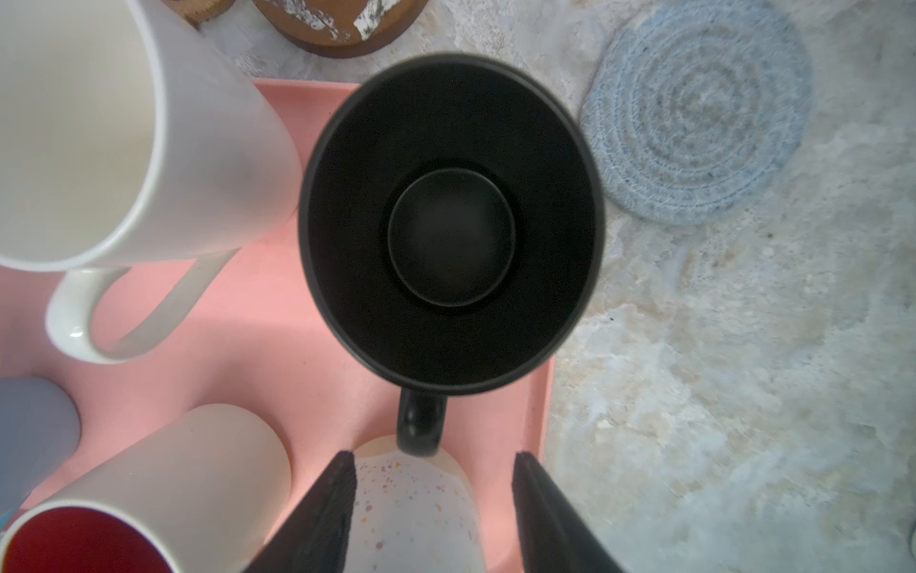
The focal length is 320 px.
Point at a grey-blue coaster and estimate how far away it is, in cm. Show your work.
Location: (698, 106)
Edges: (581, 112), (809, 112)
Size in pixels = 809 - 581 = 228 px
True size ~ 11.4 cm
Depth = focal length * true size / size in pixels = 320 * 11.4 / 228 = 16.0 cm
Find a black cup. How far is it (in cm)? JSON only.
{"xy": [453, 206], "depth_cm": 17.6}
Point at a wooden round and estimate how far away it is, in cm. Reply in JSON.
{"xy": [338, 28], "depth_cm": 16.9}
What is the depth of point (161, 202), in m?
0.089
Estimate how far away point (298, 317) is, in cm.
19.6
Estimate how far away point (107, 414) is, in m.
0.211
